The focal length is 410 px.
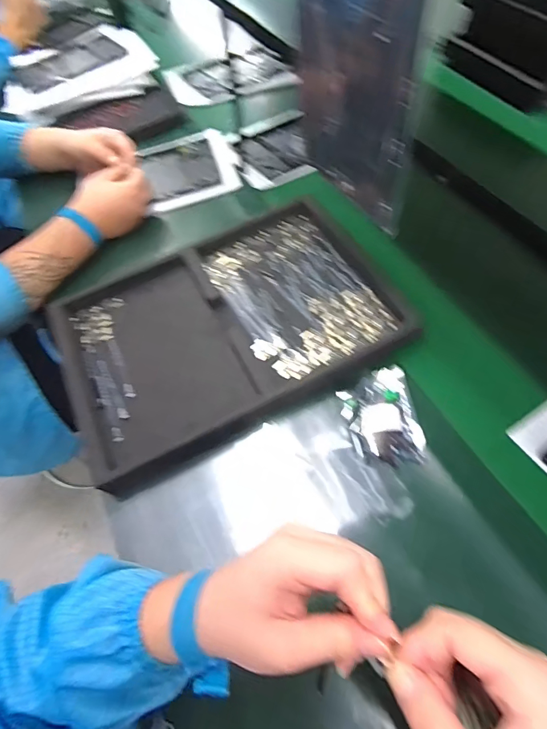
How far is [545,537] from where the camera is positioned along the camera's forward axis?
1.276 feet

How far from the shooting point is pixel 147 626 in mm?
262

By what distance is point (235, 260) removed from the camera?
2.012ft

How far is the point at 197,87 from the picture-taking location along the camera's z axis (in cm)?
95.1

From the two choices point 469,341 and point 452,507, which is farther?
point 469,341

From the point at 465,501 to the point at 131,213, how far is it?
631mm

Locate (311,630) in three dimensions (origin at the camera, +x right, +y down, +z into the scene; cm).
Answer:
(2.0, 14.1, 21.4)

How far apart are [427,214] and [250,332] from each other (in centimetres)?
43.7

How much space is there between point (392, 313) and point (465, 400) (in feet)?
0.46

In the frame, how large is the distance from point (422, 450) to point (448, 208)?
19.23 inches

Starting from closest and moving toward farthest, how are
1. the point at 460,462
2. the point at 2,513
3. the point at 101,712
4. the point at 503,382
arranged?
the point at 101,712 < the point at 460,462 < the point at 503,382 < the point at 2,513

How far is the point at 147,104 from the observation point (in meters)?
0.88

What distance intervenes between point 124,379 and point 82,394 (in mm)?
53

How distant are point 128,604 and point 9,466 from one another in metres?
0.66

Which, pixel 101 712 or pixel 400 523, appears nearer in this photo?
pixel 101 712

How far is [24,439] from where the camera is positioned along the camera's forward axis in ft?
2.45

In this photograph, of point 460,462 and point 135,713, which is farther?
point 460,462

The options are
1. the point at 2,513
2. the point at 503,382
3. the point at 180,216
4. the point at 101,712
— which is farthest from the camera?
the point at 2,513

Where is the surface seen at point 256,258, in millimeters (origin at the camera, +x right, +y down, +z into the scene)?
(-26, -160, 612)

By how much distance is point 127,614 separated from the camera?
0.876 feet

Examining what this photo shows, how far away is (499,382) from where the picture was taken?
1.662 ft

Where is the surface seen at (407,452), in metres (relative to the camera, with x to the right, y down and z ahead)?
(0.148, 0.097, 0.447)

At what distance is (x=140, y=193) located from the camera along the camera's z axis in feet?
2.20
